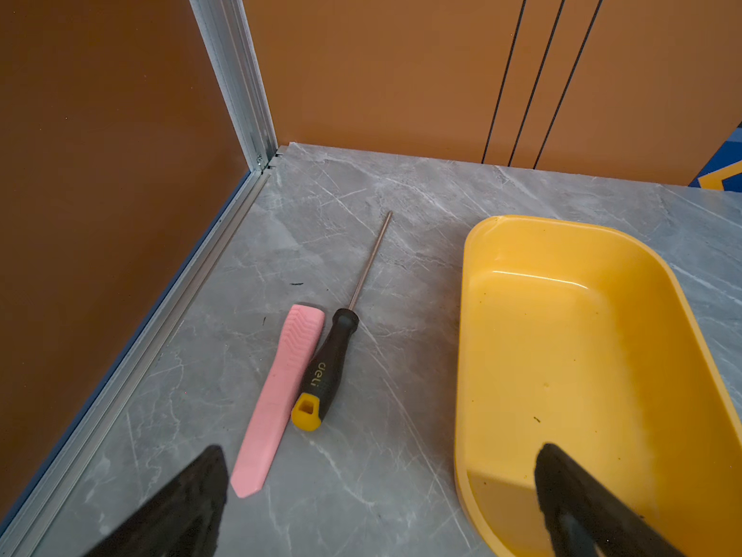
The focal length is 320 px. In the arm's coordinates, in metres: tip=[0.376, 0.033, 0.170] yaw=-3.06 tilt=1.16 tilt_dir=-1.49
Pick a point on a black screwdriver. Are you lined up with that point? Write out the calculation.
Black screwdriver: pixel (327, 366)
Spot straight below the gripper: (377, 521)
Error right in the image ≈ -0.038 m
Error up in the image ≈ 0.090 m
Image right, in the arm's axes = (cos(yaw), sin(yaw)) = (cos(-3.06), sin(-3.06)) = (-0.997, -0.082)
Image up, in the arm's axes = (-sin(yaw), cos(yaw)) = (0.082, -0.997)
Move = error right × image right + error up × image up = -0.038 × (-0.997, -0.082) + 0.090 × (0.082, -0.997) = (0.045, -0.087) m
Goal = tip + move = (0.376, 0.033) + (0.045, -0.087) = (0.421, -0.054) m
Distance to move = √(0.045² + (-0.087)²) = 0.098 m
Lined up (within 0.02 m)? 0.098 ≥ 0.02, so no
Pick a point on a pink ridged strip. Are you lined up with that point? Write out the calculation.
Pink ridged strip: pixel (278, 391)
Spot straight below the gripper: (377, 521)
Error right in the image ≈ -0.078 m
Error up in the image ≈ 0.079 m
Image right, in the arm's axes = (cos(yaw), sin(yaw)) = (cos(-3.06), sin(-3.06)) = (-0.997, -0.082)
Image up, in the arm's axes = (-sin(yaw), cos(yaw)) = (0.082, -0.997)
Move = error right × image right + error up × image up = -0.078 × (-0.997, -0.082) + 0.079 × (0.082, -0.997) = (0.084, -0.072) m
Goal = tip + move = (0.376, 0.033) + (0.084, -0.072) = (0.460, -0.039) m
Distance to move = √(0.084² + (-0.072)²) = 0.111 m
Lined up (within 0.02 m)? 0.111 ≥ 0.02, so no
